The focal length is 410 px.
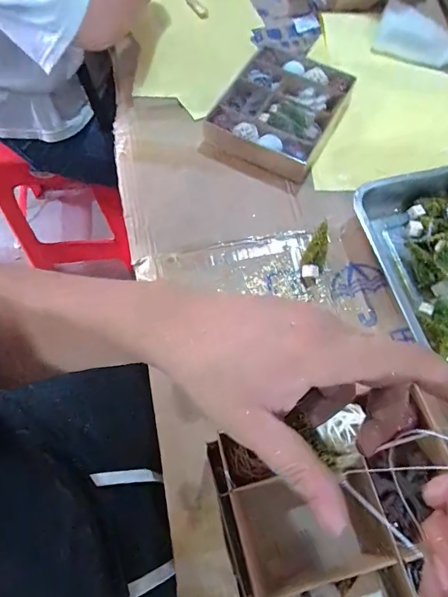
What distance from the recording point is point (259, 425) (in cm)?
19.8

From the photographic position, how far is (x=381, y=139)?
63.9 centimetres

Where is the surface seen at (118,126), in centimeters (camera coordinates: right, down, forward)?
(-16.9, -27.5, 65.4)

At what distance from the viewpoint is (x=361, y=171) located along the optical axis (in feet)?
2.06

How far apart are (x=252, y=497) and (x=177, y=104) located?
593mm

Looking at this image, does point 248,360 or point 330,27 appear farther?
point 330,27

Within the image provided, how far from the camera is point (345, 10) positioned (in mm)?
746

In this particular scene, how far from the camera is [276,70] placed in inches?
25.44

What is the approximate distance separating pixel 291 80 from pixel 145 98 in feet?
0.78

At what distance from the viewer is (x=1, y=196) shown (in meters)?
1.03

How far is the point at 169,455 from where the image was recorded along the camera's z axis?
470mm

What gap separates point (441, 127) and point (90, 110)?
2.091ft

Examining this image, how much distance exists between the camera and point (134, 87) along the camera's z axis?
0.68m

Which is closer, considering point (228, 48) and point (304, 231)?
point (304, 231)

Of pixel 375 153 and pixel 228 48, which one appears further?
pixel 228 48

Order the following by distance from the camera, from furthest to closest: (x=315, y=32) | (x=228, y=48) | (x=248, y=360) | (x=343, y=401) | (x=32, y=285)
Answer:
(x=228, y=48) → (x=315, y=32) → (x=32, y=285) → (x=343, y=401) → (x=248, y=360)

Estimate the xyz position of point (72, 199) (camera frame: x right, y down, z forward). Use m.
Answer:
(-0.548, -0.358, 1.473)

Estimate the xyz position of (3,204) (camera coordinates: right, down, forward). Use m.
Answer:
(-0.569, -0.243, 1.054)

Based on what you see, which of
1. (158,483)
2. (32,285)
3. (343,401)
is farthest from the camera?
(158,483)

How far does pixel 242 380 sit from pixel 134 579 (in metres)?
0.34

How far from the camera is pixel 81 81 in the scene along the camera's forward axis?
76.6 centimetres

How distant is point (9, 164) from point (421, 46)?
0.90m

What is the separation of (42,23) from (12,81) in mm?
215
